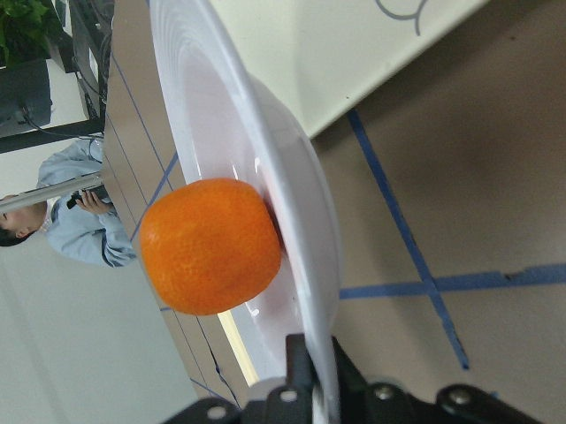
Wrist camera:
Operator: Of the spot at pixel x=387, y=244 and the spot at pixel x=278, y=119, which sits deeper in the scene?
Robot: The spot at pixel x=387, y=244.
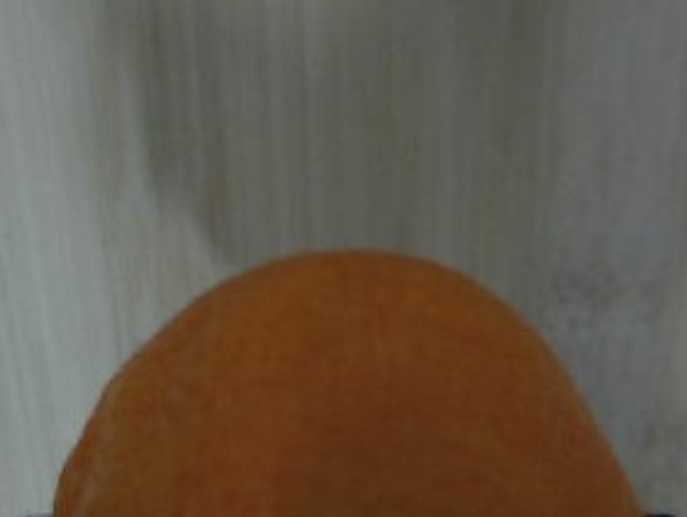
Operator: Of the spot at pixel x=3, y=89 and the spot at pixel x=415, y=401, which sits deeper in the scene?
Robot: The spot at pixel x=3, y=89.
